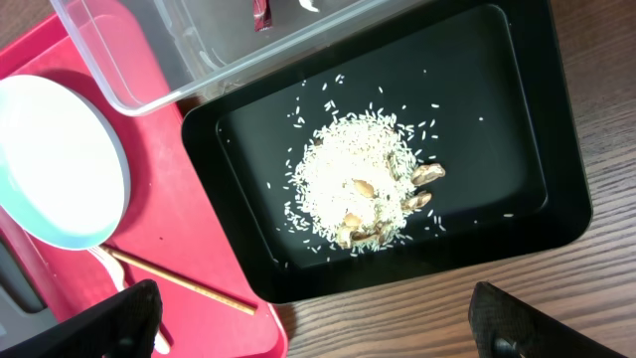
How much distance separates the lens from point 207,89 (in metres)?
0.276

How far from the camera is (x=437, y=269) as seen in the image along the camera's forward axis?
0.251m

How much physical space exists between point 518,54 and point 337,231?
0.197m

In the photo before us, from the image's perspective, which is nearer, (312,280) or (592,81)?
(592,81)

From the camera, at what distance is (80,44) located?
18.8 centimetres

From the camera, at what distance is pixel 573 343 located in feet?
0.198

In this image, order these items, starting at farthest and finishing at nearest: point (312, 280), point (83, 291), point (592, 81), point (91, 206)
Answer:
point (83, 291), point (91, 206), point (312, 280), point (592, 81)

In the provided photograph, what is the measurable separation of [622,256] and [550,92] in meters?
0.161

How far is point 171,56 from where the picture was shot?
10.95 inches

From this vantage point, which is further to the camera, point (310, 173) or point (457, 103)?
point (310, 173)

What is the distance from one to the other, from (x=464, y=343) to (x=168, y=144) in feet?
1.134

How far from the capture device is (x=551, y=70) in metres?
0.203

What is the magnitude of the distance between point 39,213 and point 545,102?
51.1 centimetres

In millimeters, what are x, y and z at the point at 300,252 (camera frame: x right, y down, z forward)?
(-13, 72, 313)

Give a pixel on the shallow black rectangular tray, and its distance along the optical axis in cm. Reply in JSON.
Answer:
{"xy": [249, 268], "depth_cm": 29.5}

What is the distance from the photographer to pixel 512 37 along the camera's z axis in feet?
0.746

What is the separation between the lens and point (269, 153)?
29.0 centimetres

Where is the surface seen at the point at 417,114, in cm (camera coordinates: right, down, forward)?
(8.2, -5.0, 25.5)
